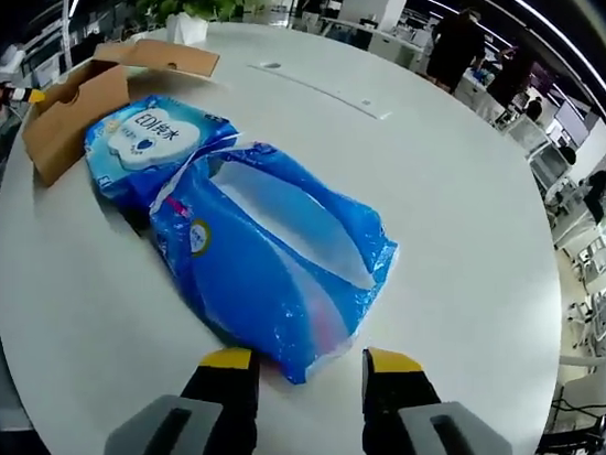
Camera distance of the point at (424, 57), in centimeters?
197.6 centimeters.
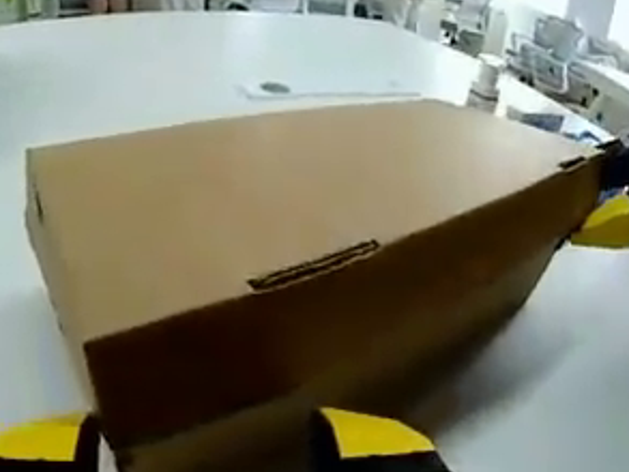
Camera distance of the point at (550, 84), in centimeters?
330.6 centimeters.
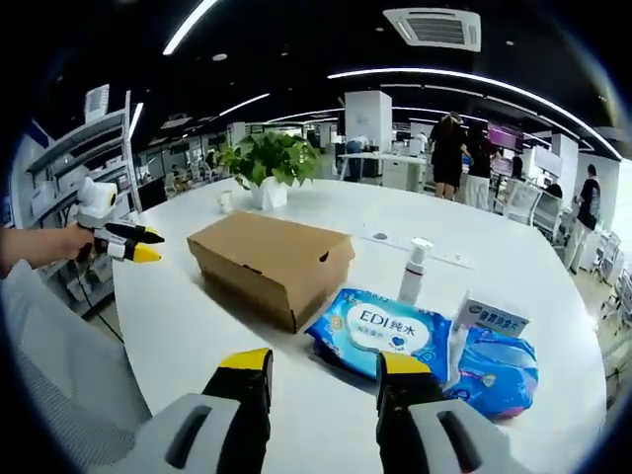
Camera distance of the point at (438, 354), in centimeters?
19.5 centimeters.
